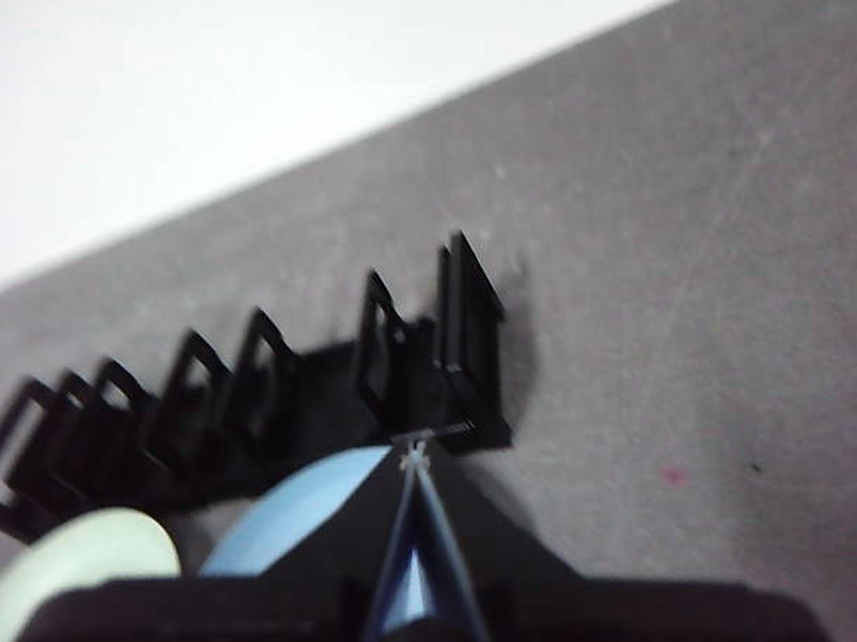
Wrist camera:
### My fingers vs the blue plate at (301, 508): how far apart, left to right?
My estimate is 7.2 cm to the left.

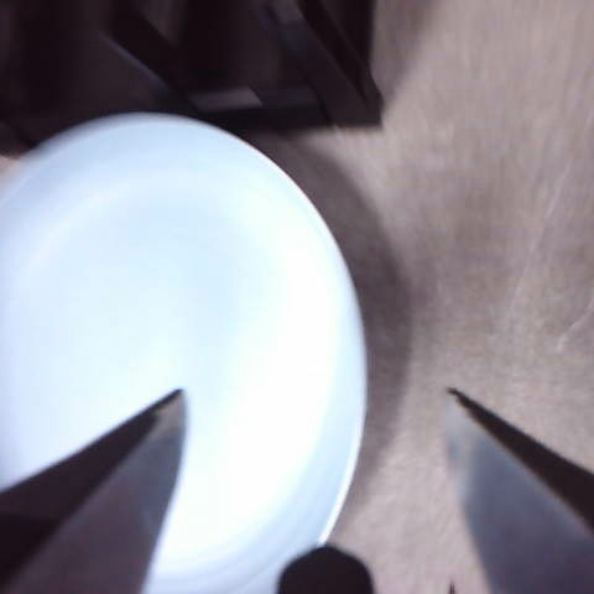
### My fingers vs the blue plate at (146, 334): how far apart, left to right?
My estimate is 7.4 cm to the left.

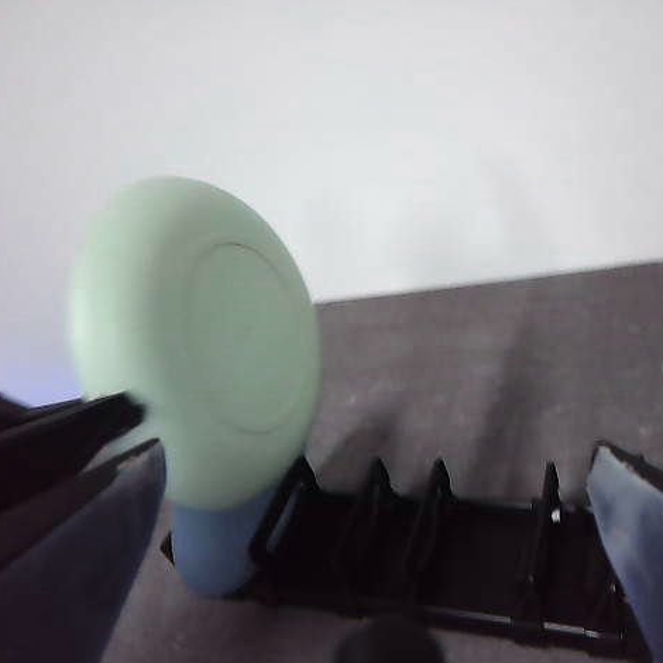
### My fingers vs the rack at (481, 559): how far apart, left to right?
My estimate is 8.6 cm to the right.

